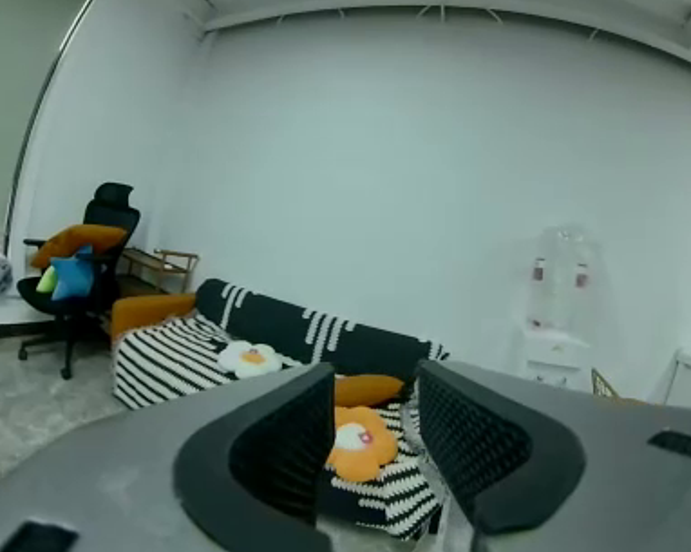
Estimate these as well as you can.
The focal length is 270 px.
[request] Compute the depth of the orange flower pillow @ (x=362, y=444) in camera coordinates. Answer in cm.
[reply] about 84.8 centimetres
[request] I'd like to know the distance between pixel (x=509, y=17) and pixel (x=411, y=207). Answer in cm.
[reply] about 143.4 centimetres
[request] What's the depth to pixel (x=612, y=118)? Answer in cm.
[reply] about 93.1 centimetres
